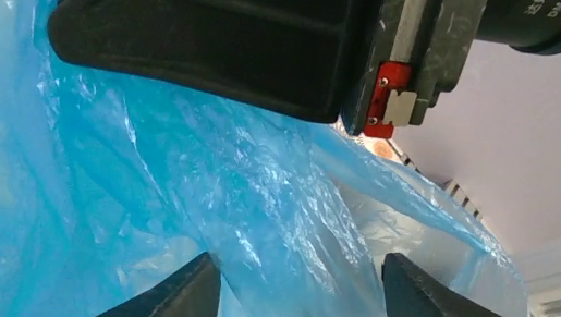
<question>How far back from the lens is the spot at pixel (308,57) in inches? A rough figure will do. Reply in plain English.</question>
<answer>About 5 inches from the camera.</answer>
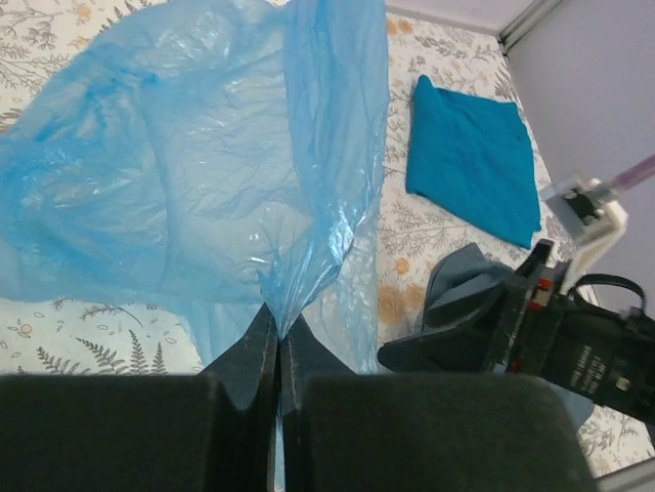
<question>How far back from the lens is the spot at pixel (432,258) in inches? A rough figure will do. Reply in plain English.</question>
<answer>About 22 inches from the camera.</answer>
